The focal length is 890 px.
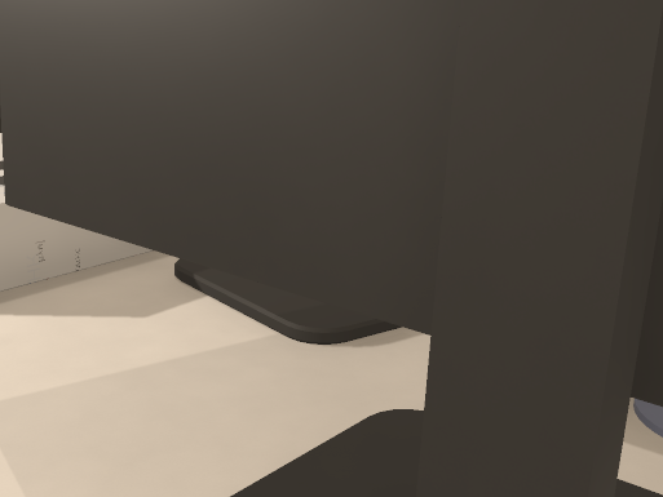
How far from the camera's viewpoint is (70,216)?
1.333 ft

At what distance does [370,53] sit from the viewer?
0.958ft

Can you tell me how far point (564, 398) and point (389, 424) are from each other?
0.166 m

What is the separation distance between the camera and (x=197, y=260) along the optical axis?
361 mm

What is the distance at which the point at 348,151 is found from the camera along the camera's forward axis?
30.5 centimetres

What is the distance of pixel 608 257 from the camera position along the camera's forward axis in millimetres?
226

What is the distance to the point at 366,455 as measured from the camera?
0.371 m

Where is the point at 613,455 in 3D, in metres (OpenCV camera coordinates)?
(0.082, 0.060, 0.254)

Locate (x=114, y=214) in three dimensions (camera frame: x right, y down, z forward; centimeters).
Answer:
(-9.1, -1.4, 38.8)

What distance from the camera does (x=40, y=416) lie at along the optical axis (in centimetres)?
41.4

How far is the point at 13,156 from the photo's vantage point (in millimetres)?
424

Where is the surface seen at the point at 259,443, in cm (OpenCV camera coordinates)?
(-3.2, 8.6, 39.8)

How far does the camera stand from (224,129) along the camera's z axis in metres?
0.339
